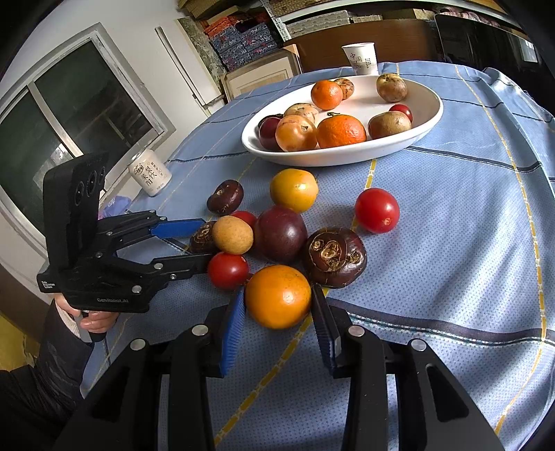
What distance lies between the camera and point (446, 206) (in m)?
0.124

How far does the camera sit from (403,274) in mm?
114

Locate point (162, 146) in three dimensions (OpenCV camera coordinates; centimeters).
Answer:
(-77.2, -60.1, 117.8)

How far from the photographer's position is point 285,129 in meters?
0.189

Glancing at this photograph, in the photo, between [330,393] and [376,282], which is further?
[376,282]

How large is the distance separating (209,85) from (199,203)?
5.117 feet

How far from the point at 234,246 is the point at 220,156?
0.823 feet

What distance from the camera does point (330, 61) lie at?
35.85 inches

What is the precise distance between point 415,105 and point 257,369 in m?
0.321

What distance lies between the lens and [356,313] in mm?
114

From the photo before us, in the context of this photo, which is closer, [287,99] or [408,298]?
[408,298]

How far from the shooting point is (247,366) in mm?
115

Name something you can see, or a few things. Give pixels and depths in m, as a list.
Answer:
- orange fruit (278, 297): 0.104 m
- blue tablecloth (450, 243): 0.108 m

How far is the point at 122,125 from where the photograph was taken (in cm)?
98.3

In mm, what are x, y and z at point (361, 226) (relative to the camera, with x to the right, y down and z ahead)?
(60, -7, 147)

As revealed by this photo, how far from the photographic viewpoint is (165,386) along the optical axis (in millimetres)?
117

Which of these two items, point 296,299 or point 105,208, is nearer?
point 296,299

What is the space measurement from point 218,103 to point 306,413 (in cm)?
179.9
